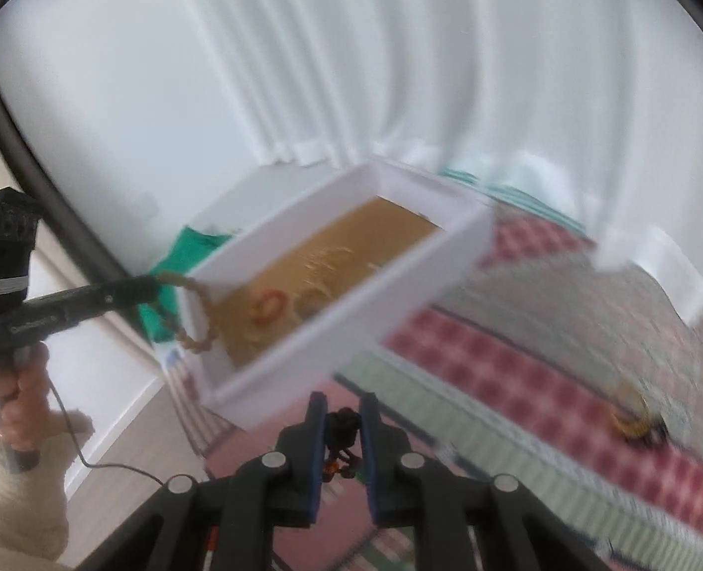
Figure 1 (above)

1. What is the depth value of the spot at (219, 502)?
5.5cm.
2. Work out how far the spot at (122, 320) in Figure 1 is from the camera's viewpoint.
74.1cm.
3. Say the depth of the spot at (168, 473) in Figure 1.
96.5cm.
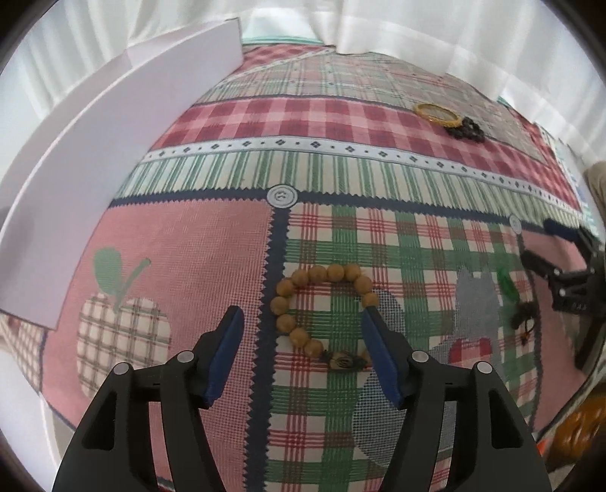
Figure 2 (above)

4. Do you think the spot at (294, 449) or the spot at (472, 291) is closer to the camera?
The spot at (294, 449).
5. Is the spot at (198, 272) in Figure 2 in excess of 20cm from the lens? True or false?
False.
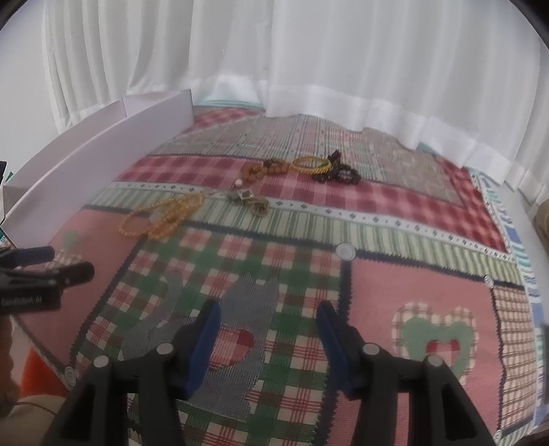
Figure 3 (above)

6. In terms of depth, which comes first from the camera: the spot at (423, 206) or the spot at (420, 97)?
The spot at (423, 206).
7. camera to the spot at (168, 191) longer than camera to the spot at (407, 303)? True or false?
True.
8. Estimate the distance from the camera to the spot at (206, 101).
62.9cm.
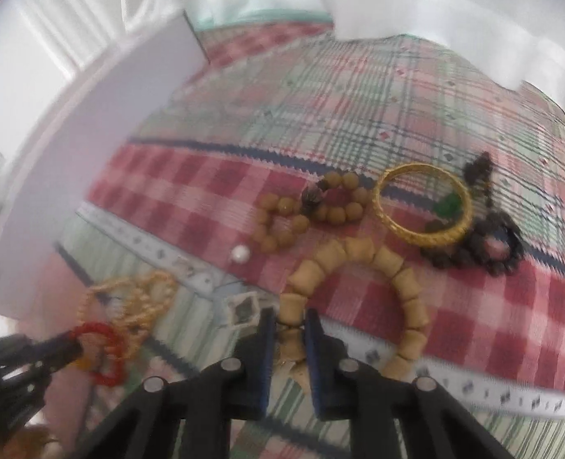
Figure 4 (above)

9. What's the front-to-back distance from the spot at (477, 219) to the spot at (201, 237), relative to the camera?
5.5cm.
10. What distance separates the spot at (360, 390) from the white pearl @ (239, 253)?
11.4cm.
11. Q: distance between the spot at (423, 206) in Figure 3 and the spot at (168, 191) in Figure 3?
40.3cm.
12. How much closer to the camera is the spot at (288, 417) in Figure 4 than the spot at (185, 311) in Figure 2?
2.3cm.
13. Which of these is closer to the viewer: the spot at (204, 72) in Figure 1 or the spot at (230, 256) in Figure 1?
The spot at (230, 256) in Figure 1.
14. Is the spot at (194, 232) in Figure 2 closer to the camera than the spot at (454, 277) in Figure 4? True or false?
False.
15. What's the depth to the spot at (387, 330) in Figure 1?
42.2cm.
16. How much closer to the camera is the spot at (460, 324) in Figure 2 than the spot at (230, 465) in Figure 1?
20.4cm.
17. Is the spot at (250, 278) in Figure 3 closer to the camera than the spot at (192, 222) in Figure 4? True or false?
False.
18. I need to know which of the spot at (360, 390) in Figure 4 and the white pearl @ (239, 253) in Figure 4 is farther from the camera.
The white pearl @ (239, 253) in Figure 4.
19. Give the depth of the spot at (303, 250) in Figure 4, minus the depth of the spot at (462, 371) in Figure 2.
8.9cm.
